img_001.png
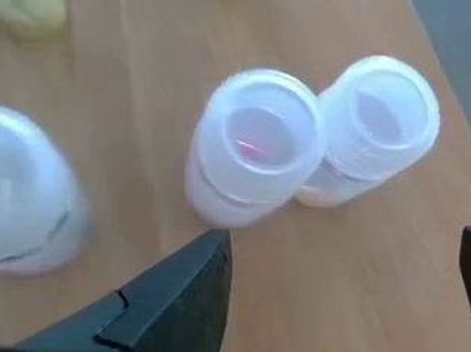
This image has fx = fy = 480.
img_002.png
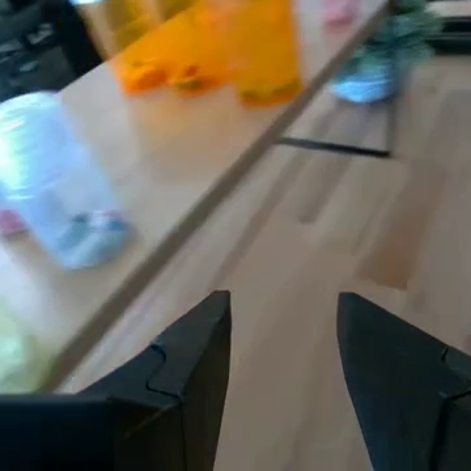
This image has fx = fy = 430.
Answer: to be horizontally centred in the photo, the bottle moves right.
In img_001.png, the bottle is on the right.
